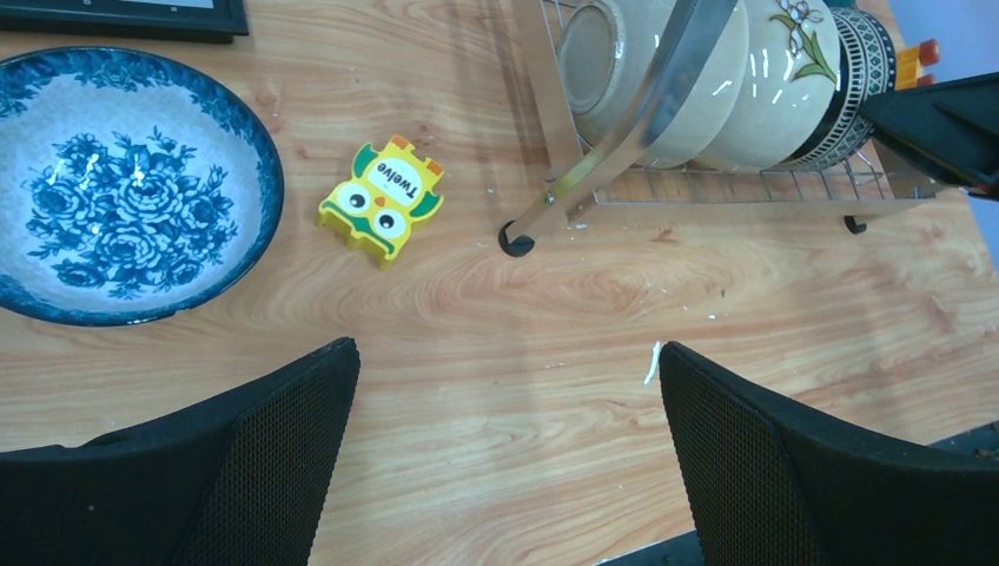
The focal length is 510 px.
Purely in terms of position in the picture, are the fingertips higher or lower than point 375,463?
higher
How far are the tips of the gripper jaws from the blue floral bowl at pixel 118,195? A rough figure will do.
0.21 m
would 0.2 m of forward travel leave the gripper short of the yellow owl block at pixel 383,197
no
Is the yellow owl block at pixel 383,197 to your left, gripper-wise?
yes
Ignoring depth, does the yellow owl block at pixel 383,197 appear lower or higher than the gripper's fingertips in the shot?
higher
